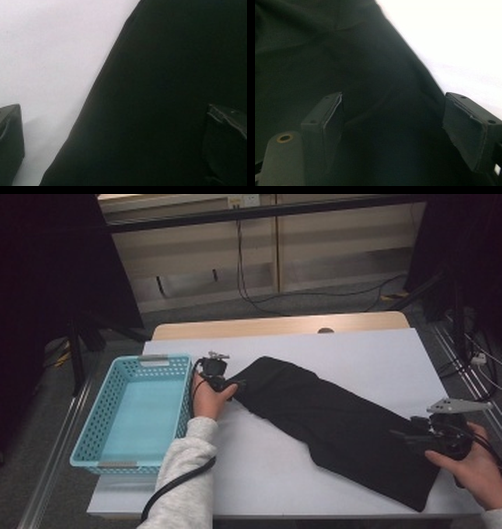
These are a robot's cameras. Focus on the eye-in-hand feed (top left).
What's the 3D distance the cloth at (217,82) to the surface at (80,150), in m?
0.072 meters
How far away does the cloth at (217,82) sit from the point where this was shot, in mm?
123 millimeters
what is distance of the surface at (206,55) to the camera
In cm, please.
13.2 centimeters
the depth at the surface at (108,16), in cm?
14.4 centimeters
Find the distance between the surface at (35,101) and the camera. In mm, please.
110 millimeters
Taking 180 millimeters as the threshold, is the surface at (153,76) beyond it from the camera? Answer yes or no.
No
